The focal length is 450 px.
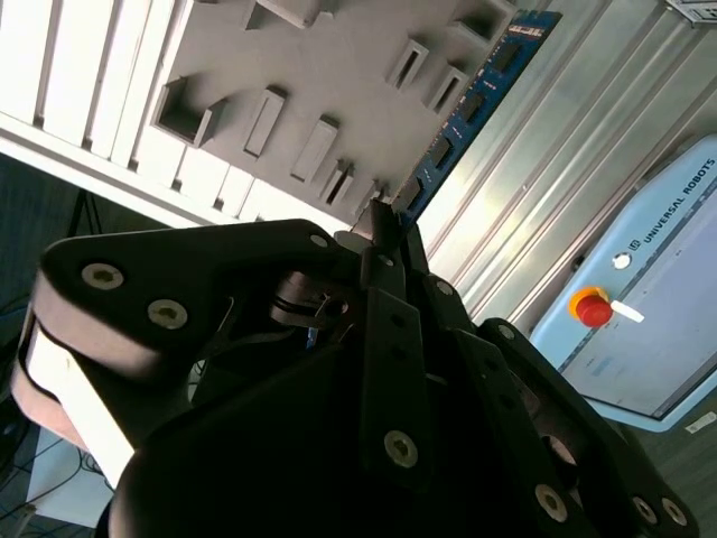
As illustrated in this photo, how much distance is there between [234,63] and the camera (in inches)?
13.36

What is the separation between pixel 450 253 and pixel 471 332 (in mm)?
320

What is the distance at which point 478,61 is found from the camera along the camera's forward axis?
340 mm

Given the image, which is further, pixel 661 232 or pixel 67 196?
pixel 67 196

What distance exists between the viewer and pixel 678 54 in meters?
0.34

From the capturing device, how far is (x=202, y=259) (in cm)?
8.9

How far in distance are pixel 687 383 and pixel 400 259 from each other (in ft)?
1.73

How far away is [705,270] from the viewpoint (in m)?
0.41

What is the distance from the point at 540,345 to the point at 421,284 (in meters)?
0.35

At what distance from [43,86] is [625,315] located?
55.5 cm

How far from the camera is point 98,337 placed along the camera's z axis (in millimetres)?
69

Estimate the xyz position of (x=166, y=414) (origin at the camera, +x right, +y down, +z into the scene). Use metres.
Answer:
(-0.030, 0.024, 0.070)

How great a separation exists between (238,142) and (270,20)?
0.10 metres

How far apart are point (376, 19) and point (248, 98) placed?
0.12 m

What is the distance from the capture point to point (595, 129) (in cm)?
37.2

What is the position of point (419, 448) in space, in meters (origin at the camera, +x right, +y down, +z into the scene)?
(0.010, 0.029, 0.069)

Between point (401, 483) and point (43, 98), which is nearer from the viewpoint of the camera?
point (401, 483)

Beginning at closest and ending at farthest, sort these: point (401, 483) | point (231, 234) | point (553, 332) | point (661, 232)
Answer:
point (401, 483) < point (231, 234) < point (661, 232) < point (553, 332)

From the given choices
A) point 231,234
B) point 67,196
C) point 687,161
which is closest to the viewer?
point 231,234

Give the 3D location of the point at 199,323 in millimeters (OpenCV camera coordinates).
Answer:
(-27, 10, 76)

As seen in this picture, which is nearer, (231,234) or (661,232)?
(231,234)

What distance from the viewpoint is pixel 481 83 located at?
0.476 feet

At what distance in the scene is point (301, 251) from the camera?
0.356 ft
